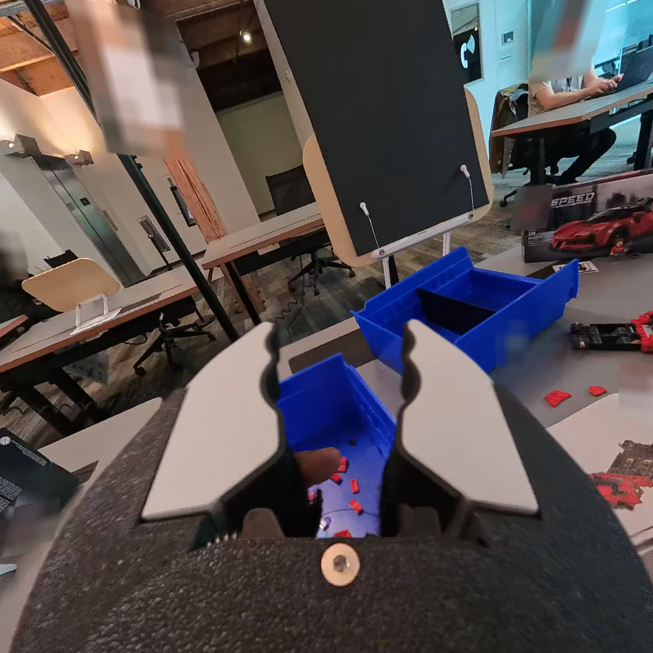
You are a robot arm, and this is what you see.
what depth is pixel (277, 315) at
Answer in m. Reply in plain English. That's 2.78 metres.
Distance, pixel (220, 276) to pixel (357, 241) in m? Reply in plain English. Around 4.39 metres.
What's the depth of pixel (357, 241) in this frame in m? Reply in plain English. Maybe 0.59 metres.
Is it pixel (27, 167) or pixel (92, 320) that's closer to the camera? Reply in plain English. Going with pixel (92, 320).
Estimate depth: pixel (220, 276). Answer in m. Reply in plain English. Depth: 4.66 metres.
